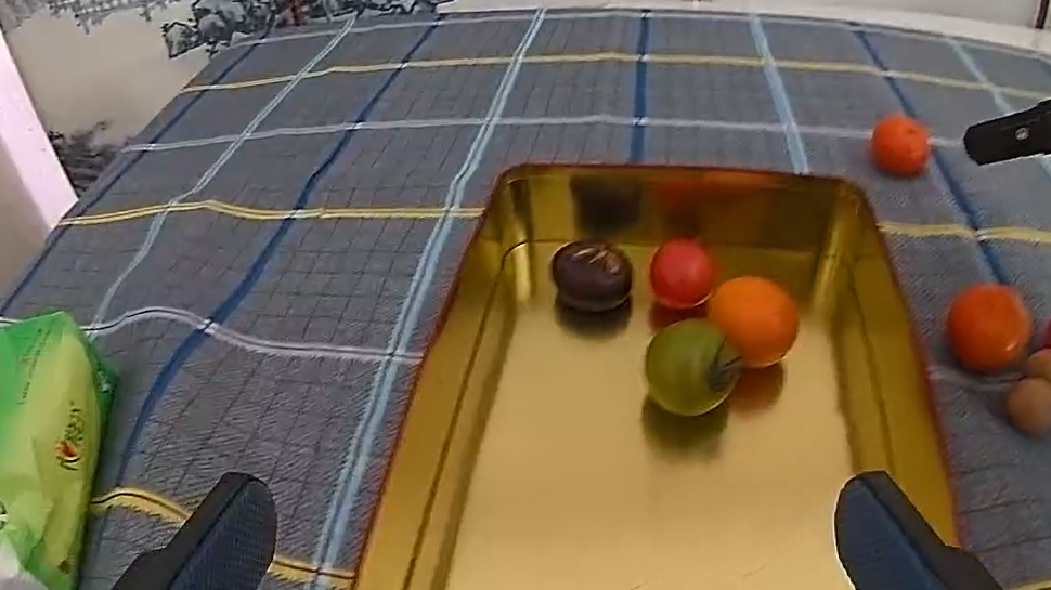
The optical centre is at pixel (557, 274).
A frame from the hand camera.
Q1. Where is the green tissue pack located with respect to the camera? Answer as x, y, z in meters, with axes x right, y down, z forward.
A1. (-0.227, 0.068, 0.198)

